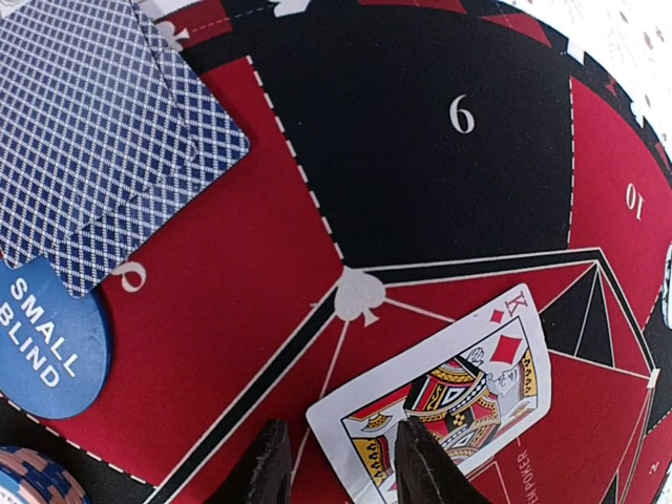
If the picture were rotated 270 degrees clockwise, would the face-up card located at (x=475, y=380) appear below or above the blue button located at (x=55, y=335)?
above
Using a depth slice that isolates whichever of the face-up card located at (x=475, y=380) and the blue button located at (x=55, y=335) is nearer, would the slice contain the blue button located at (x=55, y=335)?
yes
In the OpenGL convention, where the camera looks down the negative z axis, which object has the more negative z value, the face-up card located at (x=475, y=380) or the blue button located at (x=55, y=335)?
the face-up card
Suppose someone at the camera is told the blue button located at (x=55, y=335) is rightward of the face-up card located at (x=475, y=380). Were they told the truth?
no
